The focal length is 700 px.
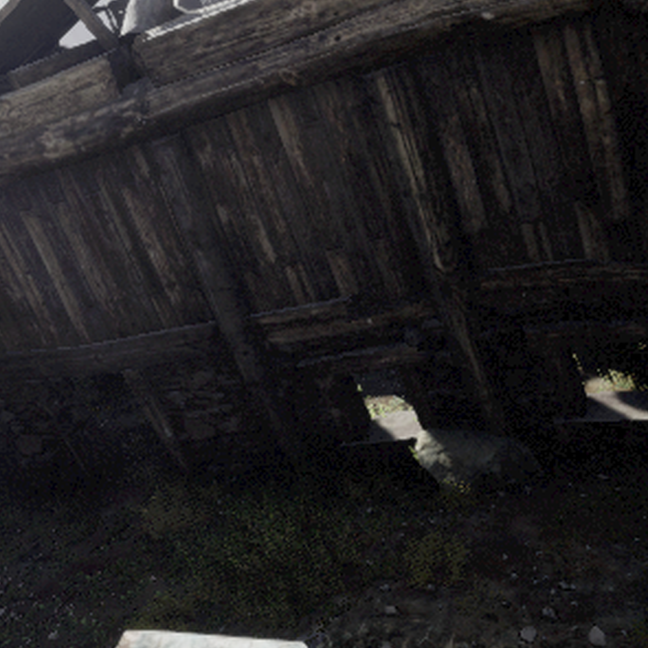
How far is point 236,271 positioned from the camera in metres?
7.48

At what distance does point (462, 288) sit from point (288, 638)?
360 centimetres

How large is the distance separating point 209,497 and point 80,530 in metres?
1.67

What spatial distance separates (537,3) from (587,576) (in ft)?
15.4

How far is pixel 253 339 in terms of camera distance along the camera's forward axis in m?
7.78

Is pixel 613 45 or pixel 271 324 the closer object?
pixel 613 45

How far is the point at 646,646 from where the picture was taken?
5100 mm

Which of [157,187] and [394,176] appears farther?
[157,187]

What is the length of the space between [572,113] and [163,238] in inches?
167

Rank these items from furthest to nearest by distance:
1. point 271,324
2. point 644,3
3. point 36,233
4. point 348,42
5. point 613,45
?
1. point 36,233
2. point 271,324
3. point 348,42
4. point 613,45
5. point 644,3

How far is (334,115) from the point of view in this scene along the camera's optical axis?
6.36 metres

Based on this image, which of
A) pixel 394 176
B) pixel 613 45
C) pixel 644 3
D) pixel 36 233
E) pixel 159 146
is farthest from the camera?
pixel 36 233

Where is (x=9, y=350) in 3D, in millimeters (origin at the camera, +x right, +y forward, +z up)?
(-4007, 9135, -339)

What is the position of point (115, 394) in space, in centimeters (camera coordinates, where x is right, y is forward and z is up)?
(-363, 1240, -123)

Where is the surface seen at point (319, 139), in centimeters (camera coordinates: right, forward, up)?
(-3, 651, 170)

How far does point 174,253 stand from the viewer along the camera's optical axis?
7.61 metres

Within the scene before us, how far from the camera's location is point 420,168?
6.24m

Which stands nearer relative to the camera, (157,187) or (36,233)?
(157,187)

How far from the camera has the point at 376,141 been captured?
637cm

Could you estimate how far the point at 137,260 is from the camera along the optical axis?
783 cm

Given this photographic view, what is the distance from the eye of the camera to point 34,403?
9514mm

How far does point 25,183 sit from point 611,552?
23.0 feet

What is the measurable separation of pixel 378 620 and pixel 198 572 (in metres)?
1.97
